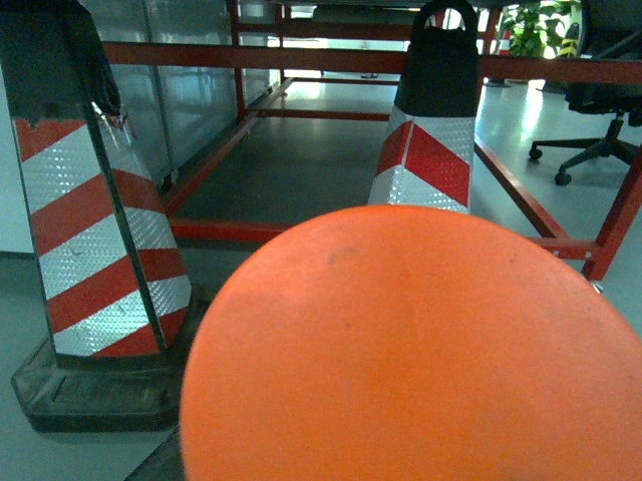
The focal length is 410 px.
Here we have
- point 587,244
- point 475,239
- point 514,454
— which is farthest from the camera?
point 587,244

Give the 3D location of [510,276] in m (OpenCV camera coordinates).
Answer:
(0.035, 0.005, 0.077)

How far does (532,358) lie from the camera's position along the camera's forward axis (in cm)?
6.8

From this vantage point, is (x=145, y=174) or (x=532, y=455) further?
(x=145, y=174)

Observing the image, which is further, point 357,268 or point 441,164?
point 441,164

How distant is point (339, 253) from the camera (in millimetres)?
81

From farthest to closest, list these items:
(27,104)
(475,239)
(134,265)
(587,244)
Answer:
(587,244) → (134,265) → (27,104) → (475,239)

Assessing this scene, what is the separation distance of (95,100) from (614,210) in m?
1.11

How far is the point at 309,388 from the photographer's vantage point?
6.6 cm

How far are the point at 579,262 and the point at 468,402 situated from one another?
1.29m

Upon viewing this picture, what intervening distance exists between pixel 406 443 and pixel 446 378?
1.2cm

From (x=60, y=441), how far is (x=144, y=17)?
1.19 metres

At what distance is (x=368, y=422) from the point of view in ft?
0.21

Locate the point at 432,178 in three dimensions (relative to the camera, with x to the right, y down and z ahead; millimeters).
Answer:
(161, -110, 621)

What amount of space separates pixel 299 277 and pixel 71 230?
2.152ft

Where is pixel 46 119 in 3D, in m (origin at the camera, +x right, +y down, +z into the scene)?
(-0.381, -0.177, 0.546)

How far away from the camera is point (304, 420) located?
6.4cm

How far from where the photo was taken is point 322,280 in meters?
0.08

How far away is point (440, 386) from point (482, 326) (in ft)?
0.04

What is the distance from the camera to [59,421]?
676mm

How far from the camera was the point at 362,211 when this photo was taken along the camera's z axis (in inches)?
3.52

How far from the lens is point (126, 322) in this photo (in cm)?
68.3

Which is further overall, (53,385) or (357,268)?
(53,385)
